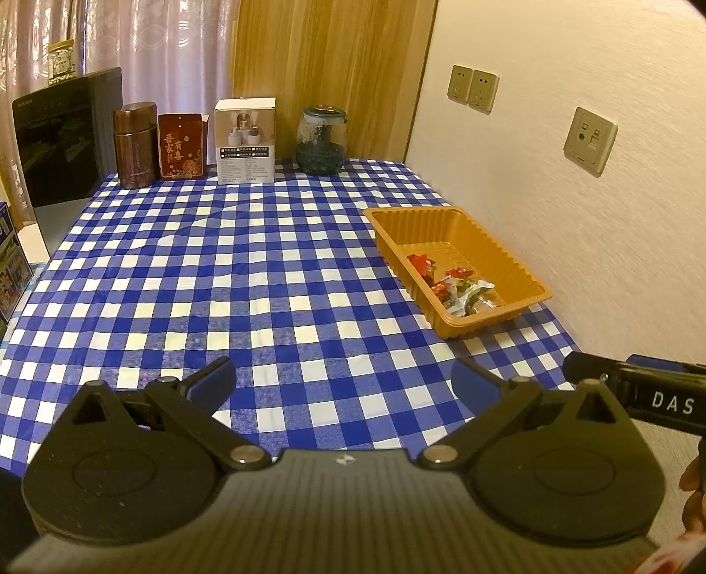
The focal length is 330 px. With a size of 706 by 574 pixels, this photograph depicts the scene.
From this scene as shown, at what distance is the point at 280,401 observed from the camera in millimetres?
328

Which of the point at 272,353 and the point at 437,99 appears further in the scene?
the point at 437,99

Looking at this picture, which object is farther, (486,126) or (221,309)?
(486,126)

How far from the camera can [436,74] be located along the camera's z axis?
2.403 feet

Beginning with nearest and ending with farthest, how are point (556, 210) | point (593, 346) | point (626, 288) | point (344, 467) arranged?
point (344, 467)
point (626, 288)
point (593, 346)
point (556, 210)

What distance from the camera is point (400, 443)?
302 millimetres

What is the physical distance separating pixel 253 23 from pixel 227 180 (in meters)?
0.402

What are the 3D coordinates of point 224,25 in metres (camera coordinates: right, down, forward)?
(-0.555, -1.181, 1.122)

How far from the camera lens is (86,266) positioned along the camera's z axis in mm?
428

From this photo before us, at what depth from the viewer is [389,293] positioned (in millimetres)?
485

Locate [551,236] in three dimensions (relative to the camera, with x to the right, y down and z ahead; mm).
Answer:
(360, -73, 485)

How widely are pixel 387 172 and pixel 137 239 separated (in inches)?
25.61

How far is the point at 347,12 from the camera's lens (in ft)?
2.038

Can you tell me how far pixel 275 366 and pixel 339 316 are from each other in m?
0.116

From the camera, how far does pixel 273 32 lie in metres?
0.616

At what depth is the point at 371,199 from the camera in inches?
28.46

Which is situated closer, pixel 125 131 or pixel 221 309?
pixel 221 309

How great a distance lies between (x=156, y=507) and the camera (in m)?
0.040

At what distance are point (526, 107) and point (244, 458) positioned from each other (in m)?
0.666

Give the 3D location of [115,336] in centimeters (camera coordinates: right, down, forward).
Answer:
(-29.3, 7.4, 34.6)

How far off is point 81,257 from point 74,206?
506 mm

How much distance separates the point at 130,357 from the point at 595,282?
2.161 ft

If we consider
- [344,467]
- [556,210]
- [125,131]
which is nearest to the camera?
[344,467]
